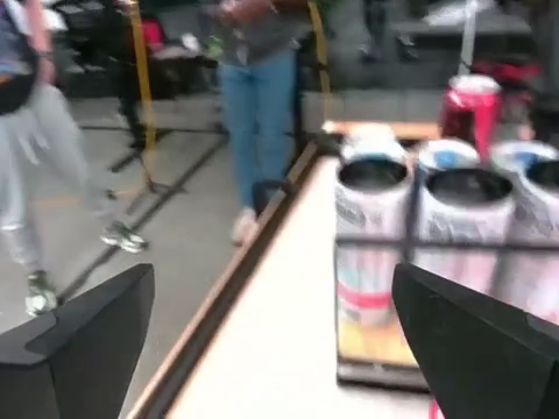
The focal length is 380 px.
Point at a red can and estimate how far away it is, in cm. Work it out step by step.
Pixel: (472, 100)
Edge pixels: (442, 106), (497, 121)
Apparent span = √((497 - 442)² + (121 - 106)²) = 57 px
Physical span ≈ 7.5 cm
Distance = focal length × physical span / apparent span = 380 × 7.5 / 57 = 50.0 cm
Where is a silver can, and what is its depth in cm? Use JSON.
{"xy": [374, 180], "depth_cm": 28.6}
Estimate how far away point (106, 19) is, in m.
2.16
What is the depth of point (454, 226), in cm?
25.2
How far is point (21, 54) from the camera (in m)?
1.38
